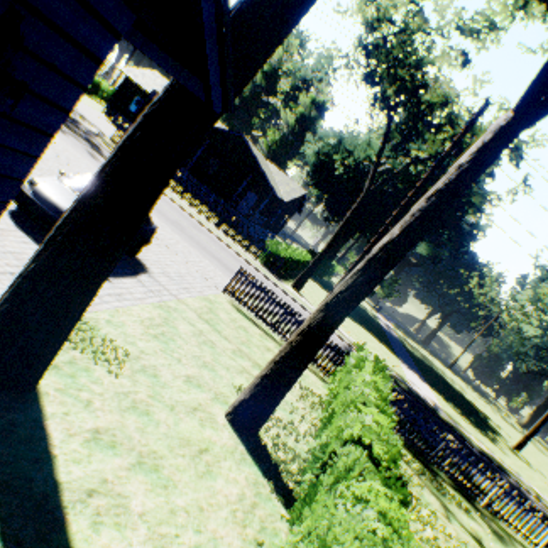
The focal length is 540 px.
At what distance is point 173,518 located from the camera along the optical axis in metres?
6.88

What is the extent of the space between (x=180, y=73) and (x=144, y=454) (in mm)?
5211

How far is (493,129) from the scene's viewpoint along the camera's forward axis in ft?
33.1

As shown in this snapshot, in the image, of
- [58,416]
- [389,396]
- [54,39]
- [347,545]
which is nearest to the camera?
[54,39]

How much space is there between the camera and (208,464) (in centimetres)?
873

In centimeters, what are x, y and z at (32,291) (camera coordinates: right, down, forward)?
(-297, 25, 667)

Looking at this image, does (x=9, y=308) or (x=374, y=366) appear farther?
(x=374, y=366)

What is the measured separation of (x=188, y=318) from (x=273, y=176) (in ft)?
134

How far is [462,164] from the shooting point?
33.3ft

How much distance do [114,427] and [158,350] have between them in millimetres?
3722

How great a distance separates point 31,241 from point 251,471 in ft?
23.0

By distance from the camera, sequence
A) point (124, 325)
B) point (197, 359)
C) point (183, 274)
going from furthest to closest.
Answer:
point (183, 274) → point (197, 359) → point (124, 325)

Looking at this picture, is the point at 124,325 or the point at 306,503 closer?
the point at 306,503

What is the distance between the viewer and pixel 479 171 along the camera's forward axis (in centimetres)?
1009

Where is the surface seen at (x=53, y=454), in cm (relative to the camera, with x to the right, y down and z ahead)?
(-268, 221, 643)

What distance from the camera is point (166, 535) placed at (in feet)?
21.3

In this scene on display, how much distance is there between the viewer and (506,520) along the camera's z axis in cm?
1920

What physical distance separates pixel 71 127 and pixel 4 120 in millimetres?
30299

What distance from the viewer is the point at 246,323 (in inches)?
755

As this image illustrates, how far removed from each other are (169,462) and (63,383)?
1.98m

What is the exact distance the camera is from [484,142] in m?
10.1

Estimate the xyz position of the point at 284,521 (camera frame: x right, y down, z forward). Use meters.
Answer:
(0.19, 4.17, 8.76)

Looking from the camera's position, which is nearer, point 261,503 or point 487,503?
point 261,503
